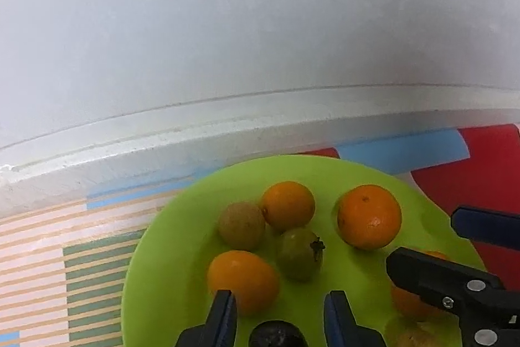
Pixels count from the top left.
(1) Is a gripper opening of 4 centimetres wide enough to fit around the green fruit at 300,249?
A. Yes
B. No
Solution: A. Yes
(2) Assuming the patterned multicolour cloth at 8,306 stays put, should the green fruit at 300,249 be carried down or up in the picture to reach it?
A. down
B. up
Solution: A. down
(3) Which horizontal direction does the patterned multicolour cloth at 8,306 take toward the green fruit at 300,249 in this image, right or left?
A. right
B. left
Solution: A. right
